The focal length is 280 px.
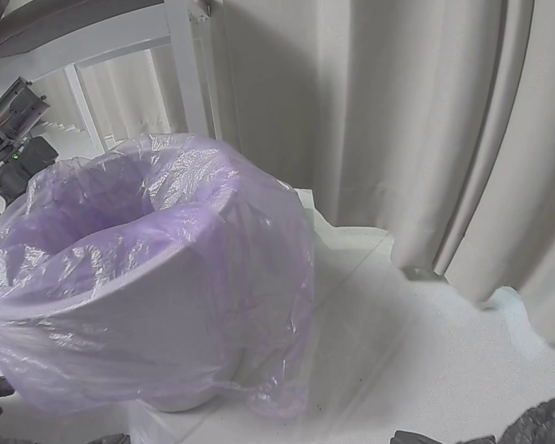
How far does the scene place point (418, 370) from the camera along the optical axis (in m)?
0.31

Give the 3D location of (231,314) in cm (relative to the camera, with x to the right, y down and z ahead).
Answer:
(-3.3, 6.4, 18.8)

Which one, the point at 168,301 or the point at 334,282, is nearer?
the point at 168,301

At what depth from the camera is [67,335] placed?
0.12m

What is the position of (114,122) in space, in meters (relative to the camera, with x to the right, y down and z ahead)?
(-0.601, -0.406, 0.972)

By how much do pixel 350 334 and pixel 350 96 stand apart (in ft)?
1.09

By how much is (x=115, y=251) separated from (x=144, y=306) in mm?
36

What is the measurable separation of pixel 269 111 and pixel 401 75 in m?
0.27

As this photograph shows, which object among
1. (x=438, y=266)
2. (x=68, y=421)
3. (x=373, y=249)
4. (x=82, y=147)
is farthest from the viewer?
(x=82, y=147)

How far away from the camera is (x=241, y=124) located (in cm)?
58.4

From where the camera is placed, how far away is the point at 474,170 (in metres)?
0.32

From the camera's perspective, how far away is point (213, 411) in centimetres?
27.4

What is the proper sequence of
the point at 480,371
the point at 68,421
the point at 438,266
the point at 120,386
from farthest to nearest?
the point at 438,266, the point at 480,371, the point at 68,421, the point at 120,386

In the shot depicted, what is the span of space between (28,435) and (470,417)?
0.60 meters

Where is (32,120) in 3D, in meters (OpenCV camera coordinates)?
(-0.285, -0.141, 0.266)

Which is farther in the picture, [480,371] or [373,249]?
[373,249]

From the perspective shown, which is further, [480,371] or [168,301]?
[480,371]

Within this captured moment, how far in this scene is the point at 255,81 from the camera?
0.52 metres

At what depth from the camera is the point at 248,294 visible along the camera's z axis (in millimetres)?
197

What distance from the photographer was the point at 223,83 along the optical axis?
55.4cm

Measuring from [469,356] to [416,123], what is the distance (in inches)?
12.98

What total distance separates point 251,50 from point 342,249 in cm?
39.8

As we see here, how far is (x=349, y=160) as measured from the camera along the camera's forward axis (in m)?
0.45
